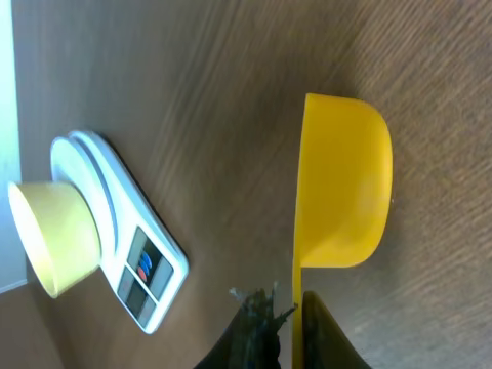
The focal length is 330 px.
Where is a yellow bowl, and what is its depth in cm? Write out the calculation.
Pixel: (55, 224)
Endpoints: (39, 182), (77, 281)
Apparent size = √((77 − 39)² + (281 − 182)²) = 106 px
Physical size ≈ 10.2 cm
Distance from the camera = focal length × physical size ÷ apparent size = 330 × 10.2 ÷ 106 = 31.8 cm
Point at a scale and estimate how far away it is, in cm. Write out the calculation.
Pixel: (144, 264)
Endpoints: (57, 138), (170, 304)
Apparent size = √((170 − 57)² + (304 − 138)²) = 201 px
Physical size ≈ 20.9 cm
Distance from the camera = focal length × physical size ÷ apparent size = 330 × 20.9 ÷ 201 = 34.3 cm
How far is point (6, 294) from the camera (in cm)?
94.9
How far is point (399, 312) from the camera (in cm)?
17.0
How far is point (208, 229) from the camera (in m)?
0.266
